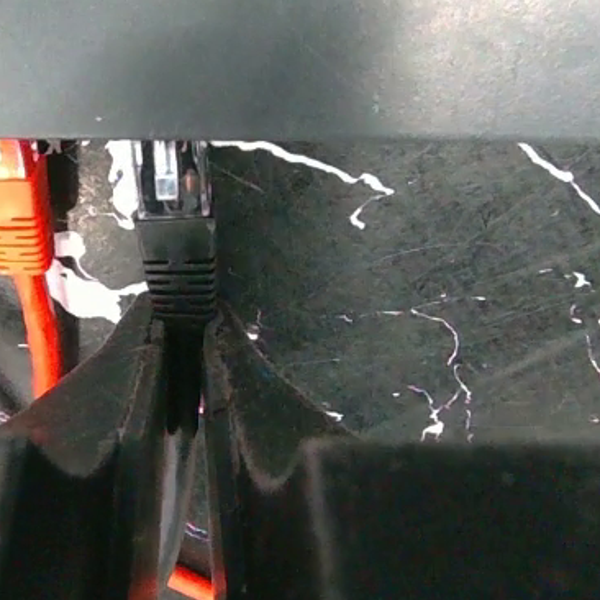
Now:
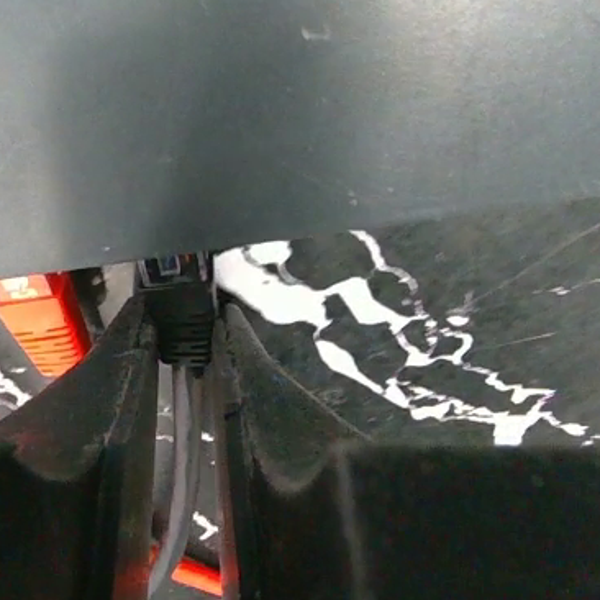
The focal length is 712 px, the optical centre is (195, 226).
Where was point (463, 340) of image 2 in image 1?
hidden
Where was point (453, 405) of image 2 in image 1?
hidden
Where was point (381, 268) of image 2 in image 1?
hidden
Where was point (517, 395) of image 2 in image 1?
hidden
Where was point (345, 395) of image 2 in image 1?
hidden
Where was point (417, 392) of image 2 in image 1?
hidden
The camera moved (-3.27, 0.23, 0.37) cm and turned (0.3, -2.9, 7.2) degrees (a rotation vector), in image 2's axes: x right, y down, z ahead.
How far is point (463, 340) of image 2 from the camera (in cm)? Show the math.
In image 1: hidden, so can't triangulate
Depth by eye: about 15.1 cm
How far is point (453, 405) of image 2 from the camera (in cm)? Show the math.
In image 1: hidden, so can't triangulate
Depth by eye: about 16.2 cm
